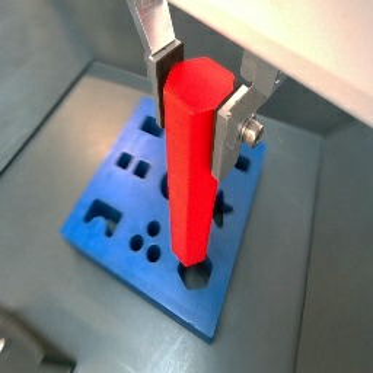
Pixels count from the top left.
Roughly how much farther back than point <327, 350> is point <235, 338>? 40 mm
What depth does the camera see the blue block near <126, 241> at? 303 mm
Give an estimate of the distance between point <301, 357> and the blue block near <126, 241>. 241 mm
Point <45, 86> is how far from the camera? 495 mm
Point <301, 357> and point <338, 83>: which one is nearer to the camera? Point <338, 83>
